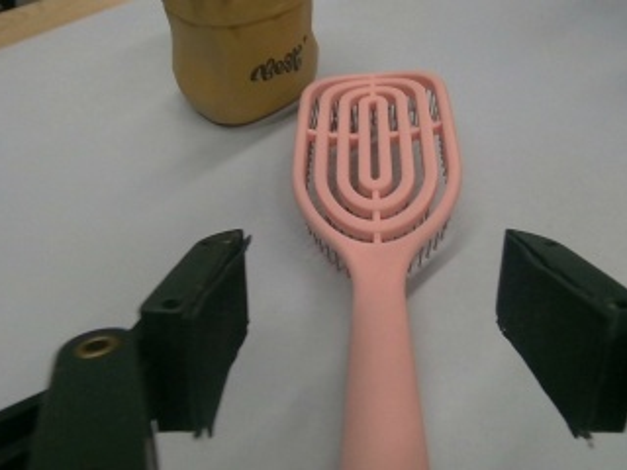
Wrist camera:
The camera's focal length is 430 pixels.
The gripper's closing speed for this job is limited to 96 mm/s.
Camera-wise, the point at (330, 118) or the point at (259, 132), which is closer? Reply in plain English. The point at (330, 118) is nearer.
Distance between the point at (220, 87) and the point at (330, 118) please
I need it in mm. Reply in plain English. ~64 millimeters
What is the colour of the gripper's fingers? Black or very dark
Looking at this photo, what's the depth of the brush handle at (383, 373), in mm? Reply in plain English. About 140 millimeters from the camera.
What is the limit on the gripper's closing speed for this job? The gripper's closing speed is limited to 96 mm/s.
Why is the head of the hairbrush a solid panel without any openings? The head of the hairbrush is not solid; it has open, looping slots.
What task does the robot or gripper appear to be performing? The gripper appears to be positioned to grasp the hairbrush lying on the surface.
